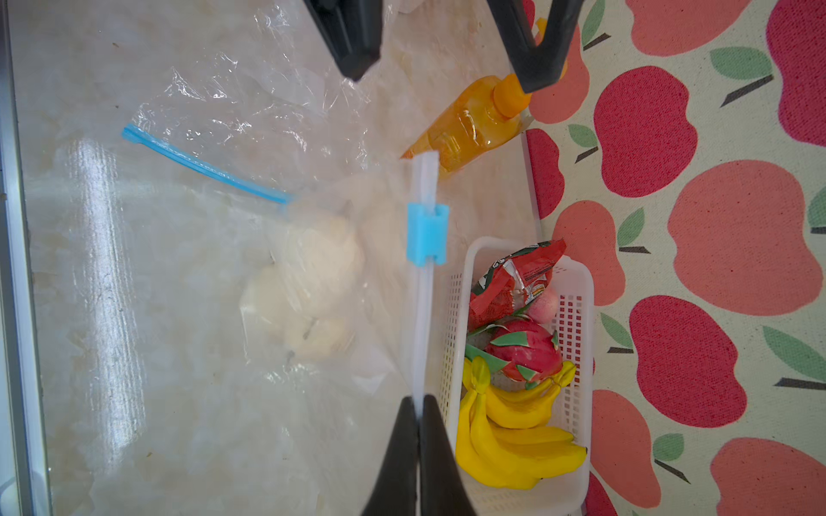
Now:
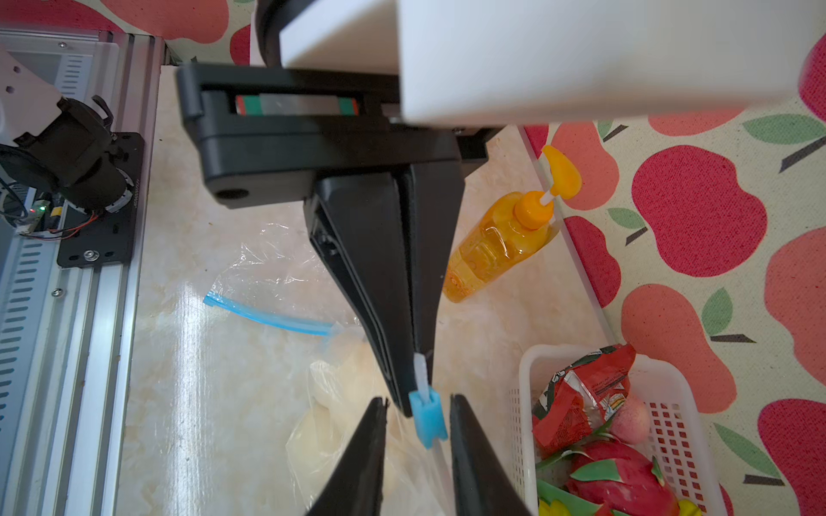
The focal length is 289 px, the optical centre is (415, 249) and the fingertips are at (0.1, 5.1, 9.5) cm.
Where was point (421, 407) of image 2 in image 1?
[424, 217]
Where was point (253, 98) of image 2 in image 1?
out of view
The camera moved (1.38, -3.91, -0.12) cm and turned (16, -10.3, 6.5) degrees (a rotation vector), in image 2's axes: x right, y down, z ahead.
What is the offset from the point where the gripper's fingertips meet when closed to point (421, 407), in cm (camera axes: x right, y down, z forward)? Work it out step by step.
In image 1: (424, 217)
Lens distortion: small, but non-square pixels can throw off triangulation
Depth ≈ 9.8 cm
Right of the camera ≈ 0.2 cm
Down from the camera ≈ 5.0 cm
From the fingertips = (right, down, depth) - fingertips = (0.2, 5.0, 9.8) - (0.1, 5.1, 9.5) = (0.1, -0.1, 0.3) cm
Between the fingers? yes
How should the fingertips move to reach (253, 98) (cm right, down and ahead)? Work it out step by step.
In image 1: out of view, so can't triangulate
Depth ≈ 7.5 cm
Right of the camera ≈ -4.2 cm
Down from the camera ≈ -3.7 cm
From the fingertips = (right, down, depth) - fingertips = (-4.2, -3.7, 7.5) - (0.1, 5.1, 9.5) = (-4.3, -8.8, -2.0) cm
Between the fingers? no
